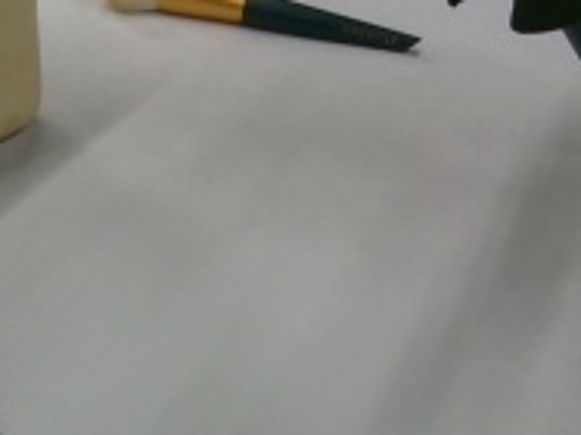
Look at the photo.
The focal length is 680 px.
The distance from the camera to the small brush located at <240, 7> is 0.37 meters.
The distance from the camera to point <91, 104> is 0.30 meters.
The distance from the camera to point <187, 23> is 0.37 meters.
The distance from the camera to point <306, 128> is 0.31 meters.
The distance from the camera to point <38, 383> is 0.19 meters.
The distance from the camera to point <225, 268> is 0.24 meters.
